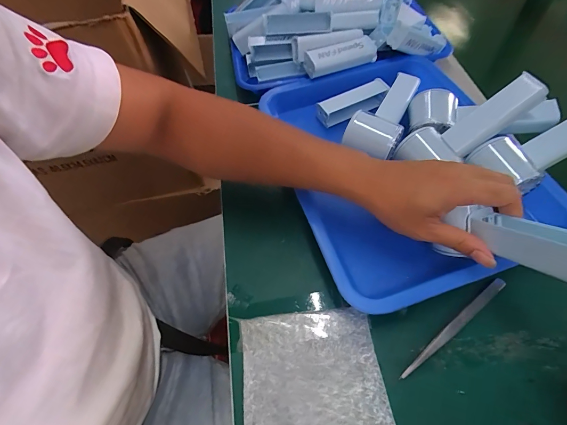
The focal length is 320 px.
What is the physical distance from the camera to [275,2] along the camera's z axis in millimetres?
570

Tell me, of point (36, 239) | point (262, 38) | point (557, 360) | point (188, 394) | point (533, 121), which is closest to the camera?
point (36, 239)

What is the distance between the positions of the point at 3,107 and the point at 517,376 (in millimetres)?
446

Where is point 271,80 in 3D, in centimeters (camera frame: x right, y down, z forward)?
(-1.8, -19.7, 47.8)

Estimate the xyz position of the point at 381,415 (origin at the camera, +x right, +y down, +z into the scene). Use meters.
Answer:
(0.081, 0.168, 0.264)

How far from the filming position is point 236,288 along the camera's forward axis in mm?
334

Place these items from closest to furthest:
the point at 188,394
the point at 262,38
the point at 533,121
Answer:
the point at 533,121 → the point at 188,394 → the point at 262,38

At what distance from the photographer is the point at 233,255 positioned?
357mm

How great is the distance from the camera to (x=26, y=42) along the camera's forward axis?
221 millimetres

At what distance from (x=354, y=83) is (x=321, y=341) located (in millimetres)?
341

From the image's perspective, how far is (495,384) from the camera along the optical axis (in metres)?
0.276

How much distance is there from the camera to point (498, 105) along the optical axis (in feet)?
1.096

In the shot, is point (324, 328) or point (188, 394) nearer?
point (324, 328)

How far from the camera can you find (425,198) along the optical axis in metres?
0.273

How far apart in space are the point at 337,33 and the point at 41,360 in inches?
20.03

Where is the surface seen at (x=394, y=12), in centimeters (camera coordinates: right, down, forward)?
(16.6, -30.1, 48.2)

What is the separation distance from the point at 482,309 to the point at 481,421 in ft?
0.306

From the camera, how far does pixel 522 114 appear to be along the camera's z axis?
0.343m

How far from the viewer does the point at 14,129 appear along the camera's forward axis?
224 millimetres

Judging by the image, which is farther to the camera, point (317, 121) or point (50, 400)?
point (317, 121)

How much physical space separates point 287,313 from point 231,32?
0.465m

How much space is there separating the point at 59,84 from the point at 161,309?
12.80 inches

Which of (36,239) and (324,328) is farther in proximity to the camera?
(324,328)
